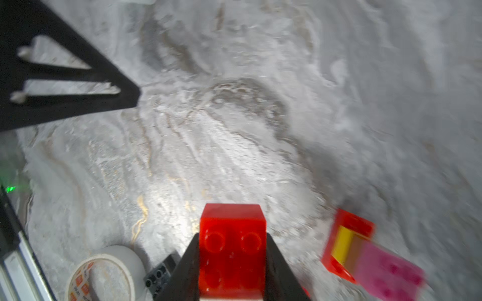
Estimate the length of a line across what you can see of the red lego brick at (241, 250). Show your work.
True size ≈ 3.1 cm
Edges: (200, 250), (265, 251)
Apparent size = √((265 − 200)² + (251 − 250)²) = 65 px
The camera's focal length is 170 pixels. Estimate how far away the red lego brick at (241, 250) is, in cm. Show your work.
Distance = focal length × true size ÷ apparent size = 170 × 3.1 ÷ 65 = 8.1 cm
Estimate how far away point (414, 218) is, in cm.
19.7
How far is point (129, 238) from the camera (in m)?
0.226
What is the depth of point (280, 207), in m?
0.212
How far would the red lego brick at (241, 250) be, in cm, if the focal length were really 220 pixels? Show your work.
Distance = focal length × true size ÷ apparent size = 220 × 3.1 ÷ 65 = 10.5 cm
